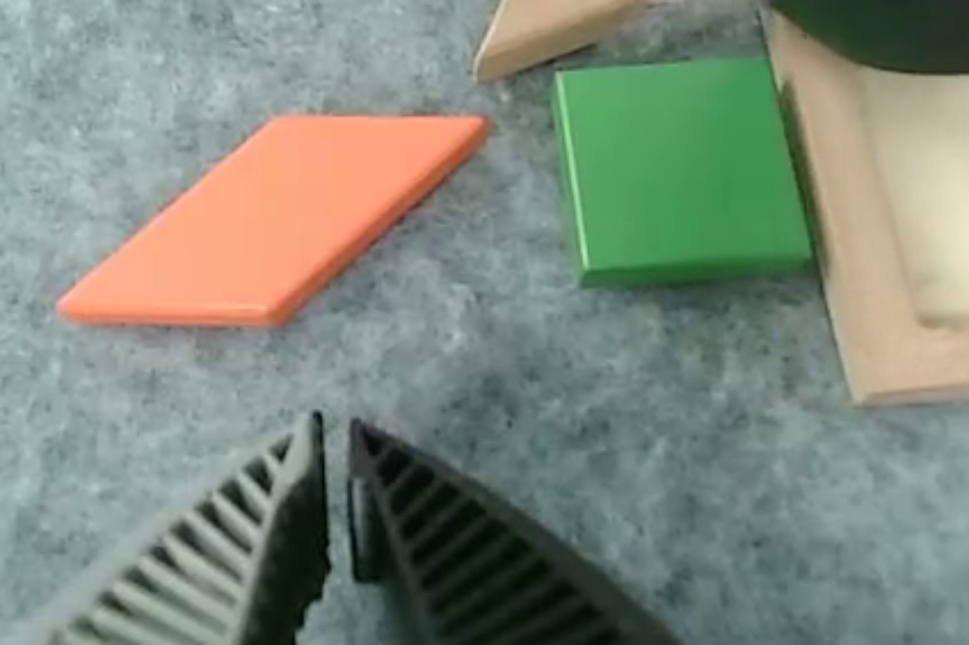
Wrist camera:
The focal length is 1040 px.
**If a tracker's offset is estimated x minus true x (rightward positive), and it put the estimate on the orange parallelogram when the truth was the green square, is the offset negative or positive?**
negative

**Is the orange parallelogram lost if only the left half of the frame is kept?**
no

**Suppose the picture is shown in a mirror. Does the green square then appear on the left?**
yes

